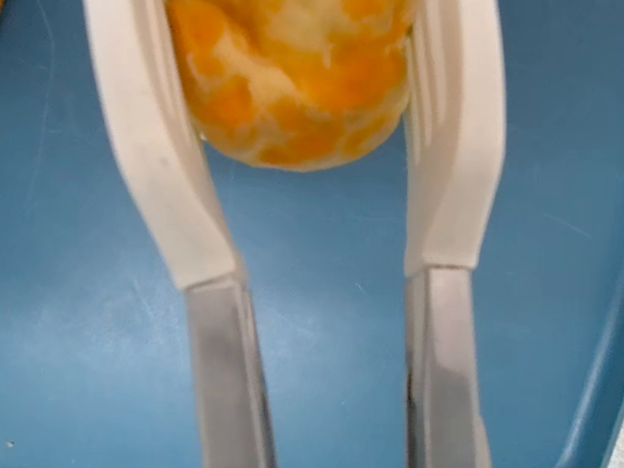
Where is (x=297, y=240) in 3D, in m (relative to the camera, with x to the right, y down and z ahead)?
(-0.004, 0.002, 0.162)

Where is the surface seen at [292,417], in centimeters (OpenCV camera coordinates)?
(-0.6, 5.9, 18.3)

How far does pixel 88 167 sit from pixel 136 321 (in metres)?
0.05

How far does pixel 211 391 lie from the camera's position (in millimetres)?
68

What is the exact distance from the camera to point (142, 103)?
7.1 centimetres

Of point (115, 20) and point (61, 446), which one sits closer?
point (115, 20)

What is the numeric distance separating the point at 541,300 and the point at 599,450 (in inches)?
2.41

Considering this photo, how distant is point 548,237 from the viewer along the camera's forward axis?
169 mm

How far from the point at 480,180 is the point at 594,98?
11.4 cm

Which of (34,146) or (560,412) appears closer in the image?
(34,146)

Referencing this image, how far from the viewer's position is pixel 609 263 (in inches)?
6.83

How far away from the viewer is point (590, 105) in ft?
0.51

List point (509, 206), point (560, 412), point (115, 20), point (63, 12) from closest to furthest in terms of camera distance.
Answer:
point (115, 20) < point (63, 12) < point (509, 206) < point (560, 412)

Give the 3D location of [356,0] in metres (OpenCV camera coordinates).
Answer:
(0.007, -0.036, 0.082)

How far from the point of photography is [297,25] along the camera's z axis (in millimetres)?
84

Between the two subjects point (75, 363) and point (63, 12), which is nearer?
point (63, 12)

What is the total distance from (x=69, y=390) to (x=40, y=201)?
5.9 cm

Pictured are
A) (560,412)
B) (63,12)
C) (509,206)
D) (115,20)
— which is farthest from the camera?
(560,412)

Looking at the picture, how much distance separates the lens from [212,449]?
6.7 centimetres

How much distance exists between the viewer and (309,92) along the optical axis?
88 mm

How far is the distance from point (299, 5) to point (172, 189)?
0.04 metres

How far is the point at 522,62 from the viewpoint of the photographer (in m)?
0.15

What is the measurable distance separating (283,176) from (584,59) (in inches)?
3.90
